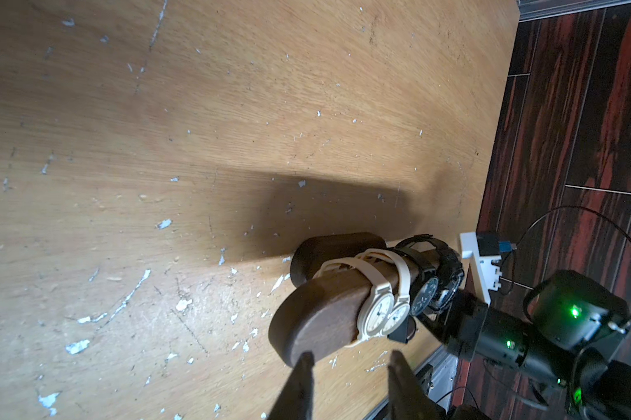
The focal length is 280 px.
Question: Checking alignment with the stand seen at [317, 325]: does the arm go left or right?
Answer: left

Question: How far must I push the gripper forward so the fingertips line up with the stand seen at [317, 325]?
Answer: approx. 4.8 centimeters

